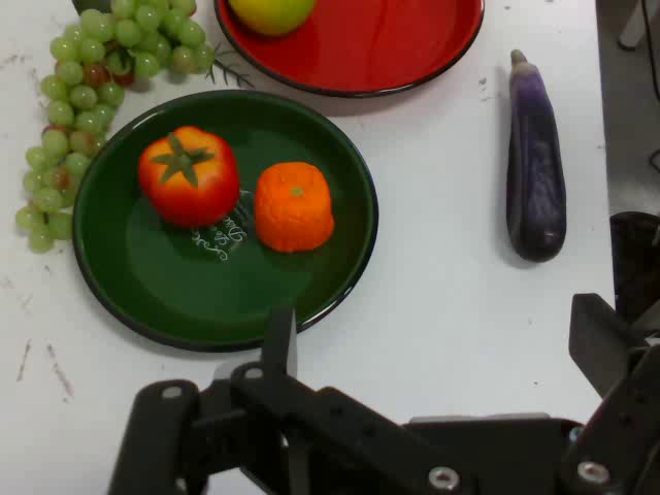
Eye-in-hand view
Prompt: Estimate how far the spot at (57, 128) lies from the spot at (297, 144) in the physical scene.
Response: About 0.185 m.

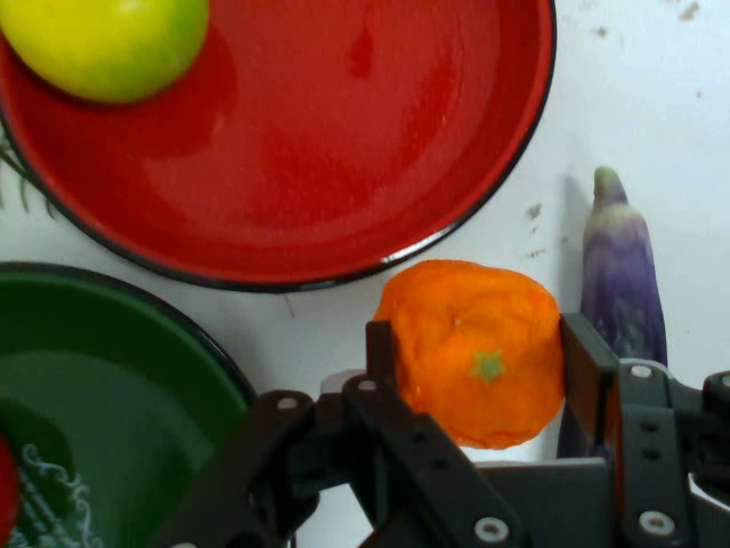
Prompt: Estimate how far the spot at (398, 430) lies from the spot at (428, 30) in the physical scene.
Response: About 0.254 m.

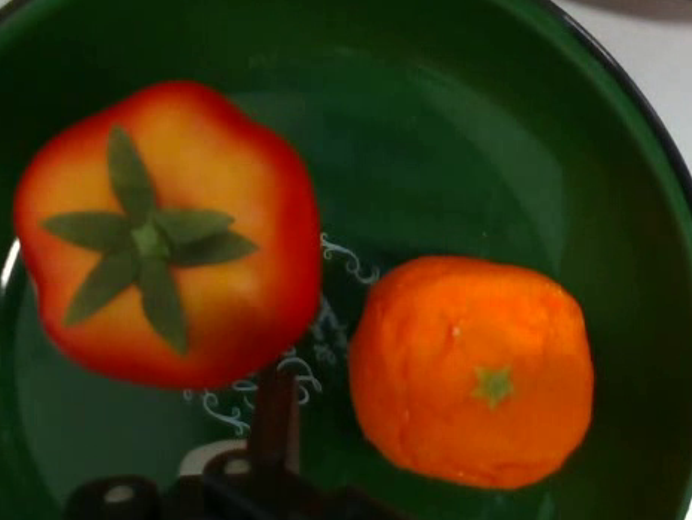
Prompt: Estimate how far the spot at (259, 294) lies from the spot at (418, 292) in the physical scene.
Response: About 0.037 m.

